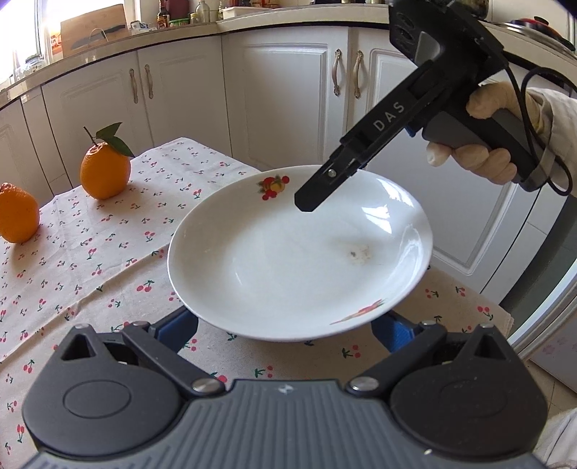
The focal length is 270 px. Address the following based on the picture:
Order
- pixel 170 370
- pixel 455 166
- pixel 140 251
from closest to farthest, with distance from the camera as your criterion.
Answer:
pixel 170 370 < pixel 140 251 < pixel 455 166

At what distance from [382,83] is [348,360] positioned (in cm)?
68.3

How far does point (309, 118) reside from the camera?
2.687 ft

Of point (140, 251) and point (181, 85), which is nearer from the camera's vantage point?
point (140, 251)

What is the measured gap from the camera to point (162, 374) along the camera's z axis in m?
0.066

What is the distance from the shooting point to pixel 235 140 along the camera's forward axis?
1.198 m

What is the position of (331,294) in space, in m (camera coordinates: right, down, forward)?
(0.028, 0.032, 0.160)

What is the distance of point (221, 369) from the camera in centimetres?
16.2

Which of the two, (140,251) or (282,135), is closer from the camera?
(140,251)

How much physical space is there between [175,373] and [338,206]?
0.182 metres

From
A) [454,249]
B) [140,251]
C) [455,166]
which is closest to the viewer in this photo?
[140,251]

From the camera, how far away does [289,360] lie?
0.168 m

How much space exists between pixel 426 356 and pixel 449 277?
180 millimetres

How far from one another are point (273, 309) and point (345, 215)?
9.8cm

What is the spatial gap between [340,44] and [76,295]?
0.789 metres

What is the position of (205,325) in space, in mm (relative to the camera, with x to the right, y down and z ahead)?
(-60, 62, 188)

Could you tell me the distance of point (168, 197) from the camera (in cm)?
32.1

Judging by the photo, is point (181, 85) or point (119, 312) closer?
point (119, 312)

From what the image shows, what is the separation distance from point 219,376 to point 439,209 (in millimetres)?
716

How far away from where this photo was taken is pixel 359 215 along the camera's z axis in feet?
0.660

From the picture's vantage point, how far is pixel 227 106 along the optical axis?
3.605 feet

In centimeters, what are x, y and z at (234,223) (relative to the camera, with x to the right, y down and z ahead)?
(-4.1, -1.5, 21.1)

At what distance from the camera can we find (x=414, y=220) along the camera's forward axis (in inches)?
6.38
